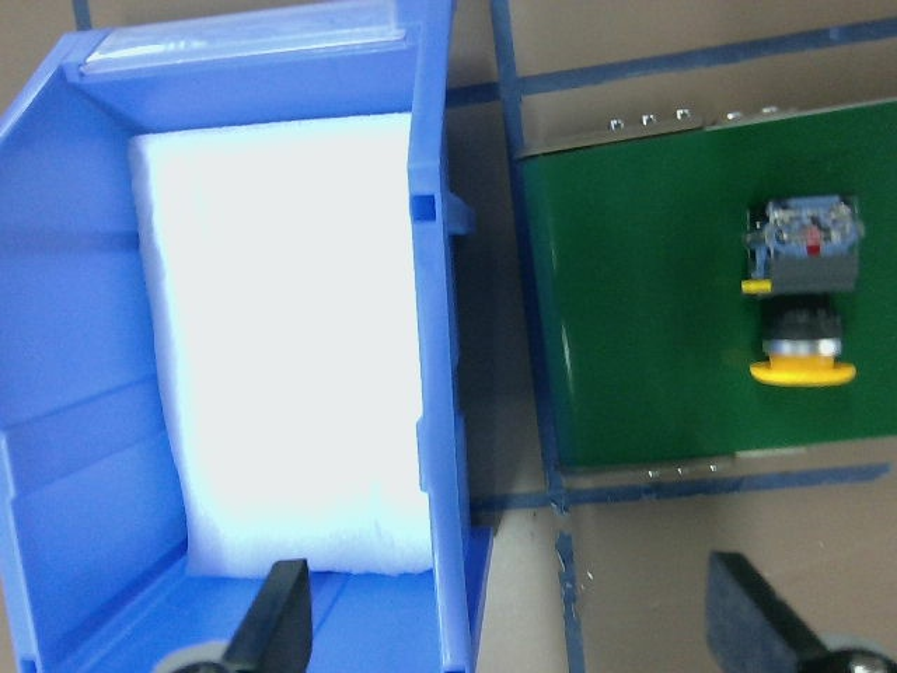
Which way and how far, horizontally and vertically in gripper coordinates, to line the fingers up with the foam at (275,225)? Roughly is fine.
In the gripper's own frame, pointing the fingers straight at the foam at (275,225) calls for a shift of 11 cm left and 10 cm up.
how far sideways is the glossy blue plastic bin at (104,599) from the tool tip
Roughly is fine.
Laterally, the glossy blue plastic bin at (104,599) lies away from the gripper tips by 19 cm left.
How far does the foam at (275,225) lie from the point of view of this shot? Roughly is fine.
By my estimate, the foam at (275,225) is 37 cm from the camera.
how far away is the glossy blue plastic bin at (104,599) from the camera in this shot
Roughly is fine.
The range from the camera to the glossy blue plastic bin at (104,599) is 34 cm.
